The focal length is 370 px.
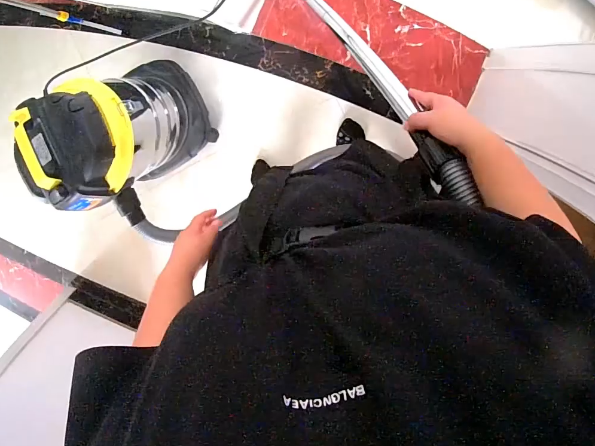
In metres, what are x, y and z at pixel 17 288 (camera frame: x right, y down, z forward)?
(-1.619, 0.322, 1.629)

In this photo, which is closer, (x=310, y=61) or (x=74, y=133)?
(x=74, y=133)

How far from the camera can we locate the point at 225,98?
124.7 centimetres

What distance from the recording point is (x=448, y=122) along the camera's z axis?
43.7 centimetres

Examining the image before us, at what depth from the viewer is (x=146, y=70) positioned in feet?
3.813

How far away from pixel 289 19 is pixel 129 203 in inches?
30.76

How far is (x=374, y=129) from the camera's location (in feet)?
4.042

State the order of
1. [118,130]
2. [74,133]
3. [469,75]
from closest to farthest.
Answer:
[74,133], [118,130], [469,75]

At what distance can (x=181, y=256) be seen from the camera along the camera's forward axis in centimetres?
54.0

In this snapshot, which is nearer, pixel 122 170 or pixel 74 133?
pixel 74 133

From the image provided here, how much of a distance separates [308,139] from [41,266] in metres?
1.488

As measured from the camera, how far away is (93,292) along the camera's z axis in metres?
1.605

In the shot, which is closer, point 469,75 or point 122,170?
point 122,170

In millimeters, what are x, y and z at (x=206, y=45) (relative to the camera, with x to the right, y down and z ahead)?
(-315, -629, 1152)

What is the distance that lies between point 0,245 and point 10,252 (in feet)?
0.393

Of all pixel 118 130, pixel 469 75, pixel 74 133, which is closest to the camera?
pixel 74 133

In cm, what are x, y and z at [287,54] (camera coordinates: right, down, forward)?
(-3.4, -57.4, 115.0)

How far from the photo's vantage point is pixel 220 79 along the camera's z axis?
1222 mm

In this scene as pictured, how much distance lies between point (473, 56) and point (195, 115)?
3.212 feet

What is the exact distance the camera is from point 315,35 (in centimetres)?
111.4

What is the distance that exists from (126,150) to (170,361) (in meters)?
0.601

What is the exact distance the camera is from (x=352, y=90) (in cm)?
118.6

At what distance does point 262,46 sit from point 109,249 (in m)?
1.144
